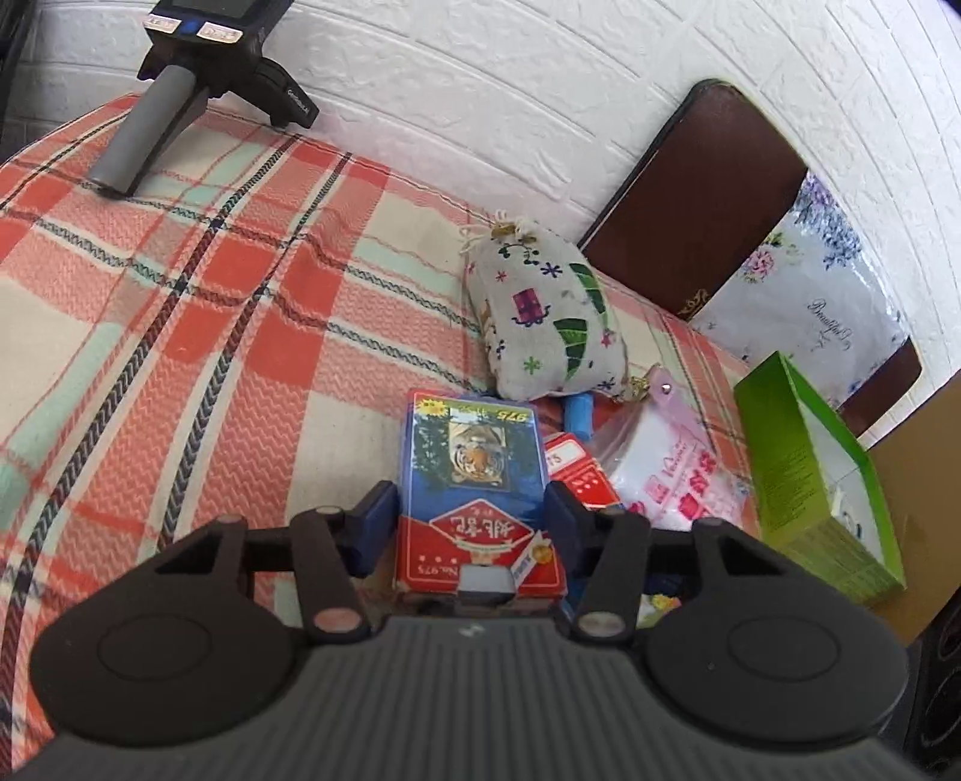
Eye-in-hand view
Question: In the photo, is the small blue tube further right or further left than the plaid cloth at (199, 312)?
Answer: right

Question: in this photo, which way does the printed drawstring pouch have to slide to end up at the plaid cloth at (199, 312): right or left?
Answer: left

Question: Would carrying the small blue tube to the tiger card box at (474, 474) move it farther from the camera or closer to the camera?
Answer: closer

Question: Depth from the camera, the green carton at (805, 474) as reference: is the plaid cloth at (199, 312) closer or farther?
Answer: closer

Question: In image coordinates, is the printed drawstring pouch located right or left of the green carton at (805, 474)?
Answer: left

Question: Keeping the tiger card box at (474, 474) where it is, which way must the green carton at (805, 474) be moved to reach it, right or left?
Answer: left

